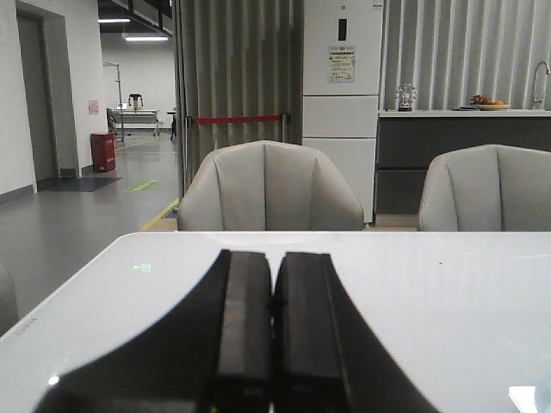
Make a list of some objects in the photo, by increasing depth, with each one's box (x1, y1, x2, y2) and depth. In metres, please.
beige chair: [419, 145, 551, 231]; 1.111 m
beige chair: [177, 141, 363, 231]; 1.225 m

